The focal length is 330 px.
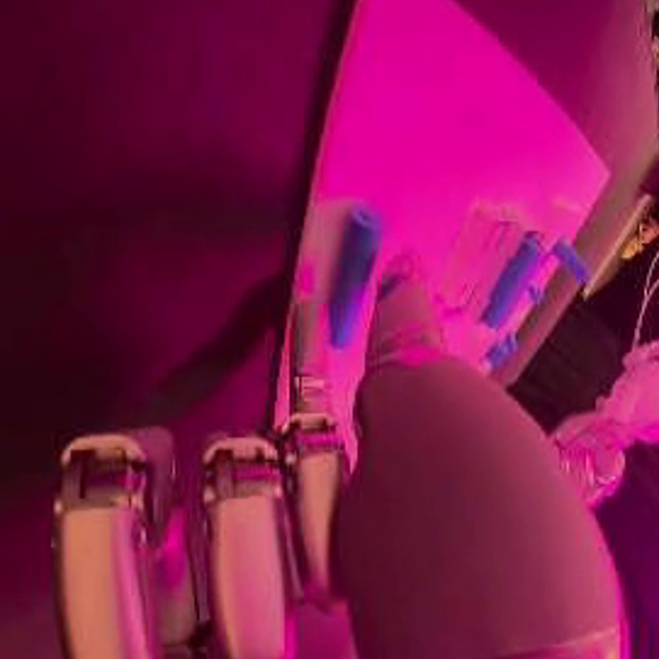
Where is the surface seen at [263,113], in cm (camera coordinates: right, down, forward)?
(-2.0, -5.0, 8.9)

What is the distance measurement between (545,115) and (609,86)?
0.100 m

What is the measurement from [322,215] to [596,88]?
22.5 cm

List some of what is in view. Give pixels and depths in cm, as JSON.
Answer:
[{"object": "bar", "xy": [351, 278], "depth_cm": 12.2}]

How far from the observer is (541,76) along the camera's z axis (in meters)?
0.133

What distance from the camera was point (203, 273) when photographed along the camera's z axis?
108 millimetres

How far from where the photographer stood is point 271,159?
9.8 centimetres

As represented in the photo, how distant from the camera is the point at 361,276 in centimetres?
12.1

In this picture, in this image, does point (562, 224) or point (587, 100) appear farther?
point (562, 224)

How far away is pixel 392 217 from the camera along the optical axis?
13.8cm

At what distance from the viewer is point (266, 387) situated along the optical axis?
160mm

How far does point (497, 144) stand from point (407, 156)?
0.065 m

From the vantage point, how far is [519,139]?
0.510 ft

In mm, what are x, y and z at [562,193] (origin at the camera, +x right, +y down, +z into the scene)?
(194, -103, 229)

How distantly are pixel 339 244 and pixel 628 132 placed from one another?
0.388m

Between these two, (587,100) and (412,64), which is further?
(587,100)

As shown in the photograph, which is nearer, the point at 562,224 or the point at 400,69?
the point at 400,69

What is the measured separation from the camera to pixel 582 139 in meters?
0.196
